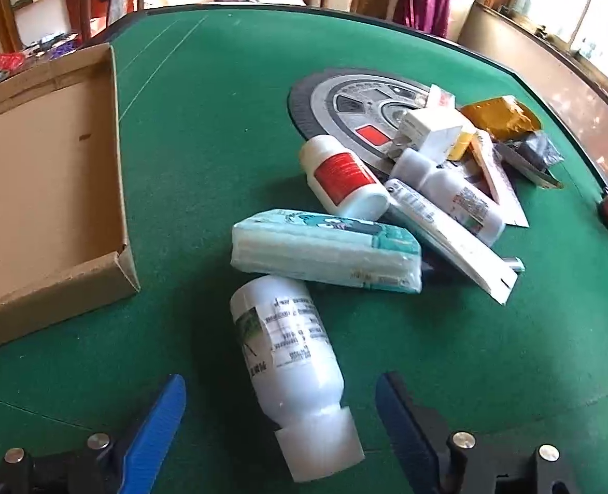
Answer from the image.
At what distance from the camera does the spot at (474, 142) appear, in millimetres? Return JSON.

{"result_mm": 250}

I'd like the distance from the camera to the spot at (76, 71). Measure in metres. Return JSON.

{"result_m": 0.244}

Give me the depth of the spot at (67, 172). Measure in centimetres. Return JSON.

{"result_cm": 17.8}

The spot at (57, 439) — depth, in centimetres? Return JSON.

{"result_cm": 9.4}

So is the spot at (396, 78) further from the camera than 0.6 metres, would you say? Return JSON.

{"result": false}

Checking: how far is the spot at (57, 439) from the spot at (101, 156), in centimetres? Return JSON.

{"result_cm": 18.6}

